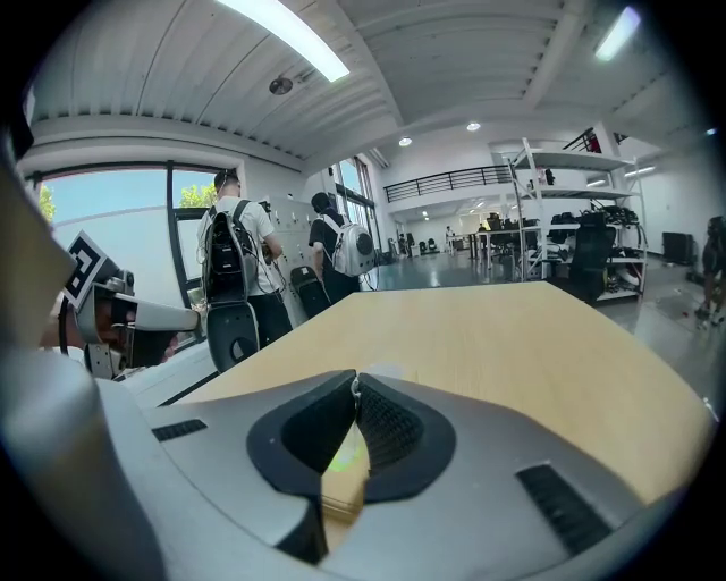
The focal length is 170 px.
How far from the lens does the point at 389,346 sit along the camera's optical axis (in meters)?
0.41

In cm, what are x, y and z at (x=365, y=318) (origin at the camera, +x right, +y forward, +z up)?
(2.3, 60.3, -10.3)

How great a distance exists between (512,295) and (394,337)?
49.1 cm

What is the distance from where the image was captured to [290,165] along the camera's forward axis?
2.35 meters

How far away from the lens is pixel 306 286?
6.754 feet

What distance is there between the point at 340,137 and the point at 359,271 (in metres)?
2.29

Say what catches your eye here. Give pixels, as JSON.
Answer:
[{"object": "box", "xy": [342, 485]}]

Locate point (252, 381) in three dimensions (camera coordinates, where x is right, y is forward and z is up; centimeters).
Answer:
(-24.8, 33.2, -21.5)

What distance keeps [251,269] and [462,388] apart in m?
1.08

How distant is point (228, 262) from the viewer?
798mm

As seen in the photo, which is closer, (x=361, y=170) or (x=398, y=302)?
(x=398, y=302)

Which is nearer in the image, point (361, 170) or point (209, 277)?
point (209, 277)

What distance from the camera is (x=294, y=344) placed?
0.49m

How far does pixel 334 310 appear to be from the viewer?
74.5 centimetres

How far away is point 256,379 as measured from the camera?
339 millimetres

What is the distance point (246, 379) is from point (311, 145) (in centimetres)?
311.6

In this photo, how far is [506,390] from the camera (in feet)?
0.64

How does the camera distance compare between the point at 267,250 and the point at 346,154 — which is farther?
the point at 346,154
